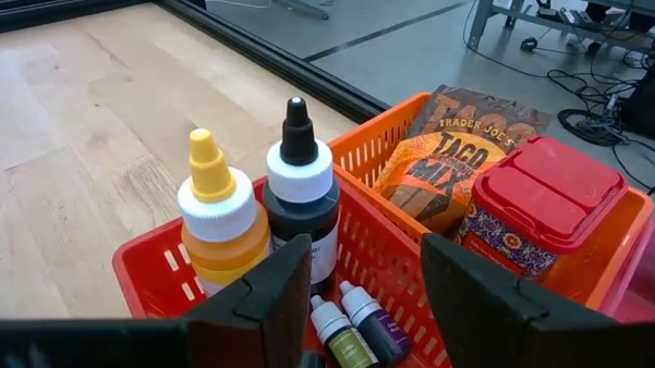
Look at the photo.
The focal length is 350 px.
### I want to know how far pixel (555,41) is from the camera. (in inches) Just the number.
100.1

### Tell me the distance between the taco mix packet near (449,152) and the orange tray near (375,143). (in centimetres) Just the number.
4.9

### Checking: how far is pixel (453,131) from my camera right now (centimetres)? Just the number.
23.8

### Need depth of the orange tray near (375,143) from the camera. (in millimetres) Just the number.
237

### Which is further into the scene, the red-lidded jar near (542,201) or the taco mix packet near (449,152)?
taco mix packet

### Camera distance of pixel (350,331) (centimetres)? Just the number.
16.7

